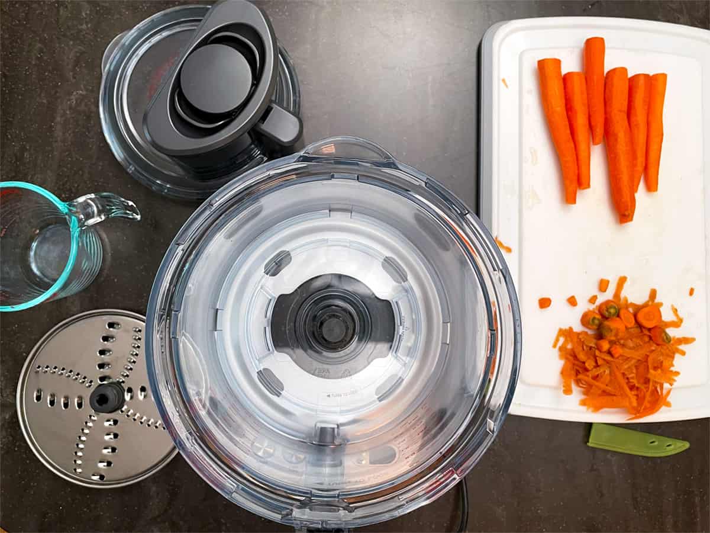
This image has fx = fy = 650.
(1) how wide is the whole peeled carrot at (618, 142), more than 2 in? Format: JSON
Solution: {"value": false}
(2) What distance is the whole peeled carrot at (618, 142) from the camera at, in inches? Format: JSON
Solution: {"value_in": 25.3}
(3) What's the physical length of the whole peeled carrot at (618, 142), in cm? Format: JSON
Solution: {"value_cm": 15.2}
